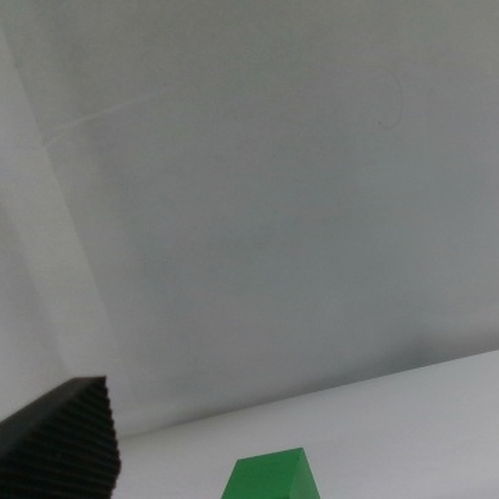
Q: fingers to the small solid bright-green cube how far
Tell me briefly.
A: Roughly 32.2 cm.
